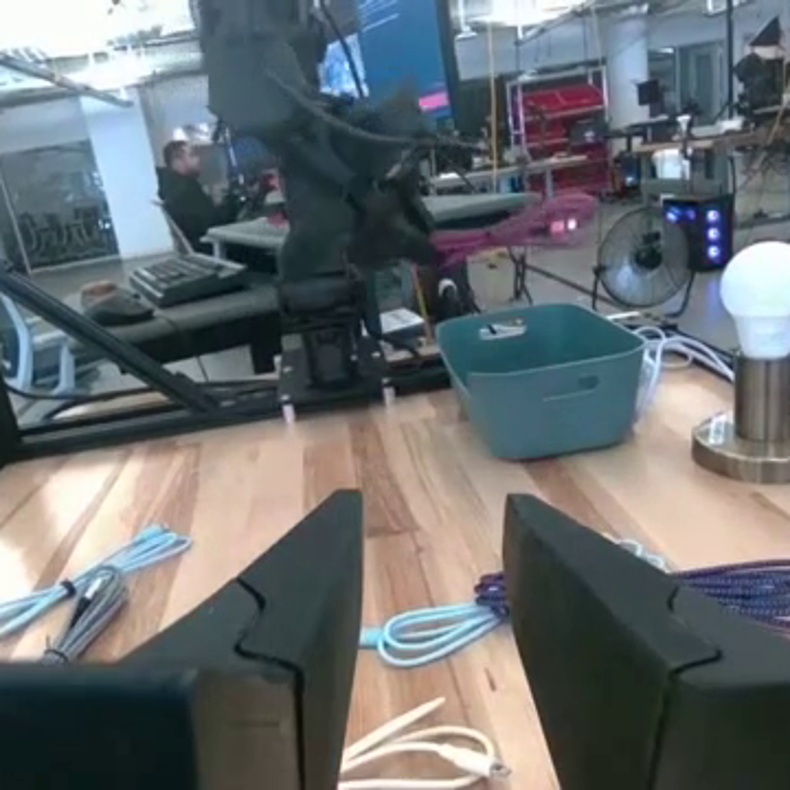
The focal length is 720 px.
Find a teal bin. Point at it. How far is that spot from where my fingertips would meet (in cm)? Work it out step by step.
Where the fingertips would meet: at (437, 521), depth ≈ 10.9 cm
Teal bin: at (573, 385), depth ≈ 53.9 cm
Forward = object depth - fingertip depth = 53.9 - 10.9 = 43.0 cm
Right of the fingertips ≈ 14.4 cm
Down from the fingertips ≈ -3.0 cm
Distance = √(forward² + right² + down²) = √(43.0² + 14.4² + (-3.0)²) = 45.4 cm
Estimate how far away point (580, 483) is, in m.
0.522
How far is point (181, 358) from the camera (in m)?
1.025
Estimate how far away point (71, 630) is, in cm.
41.6
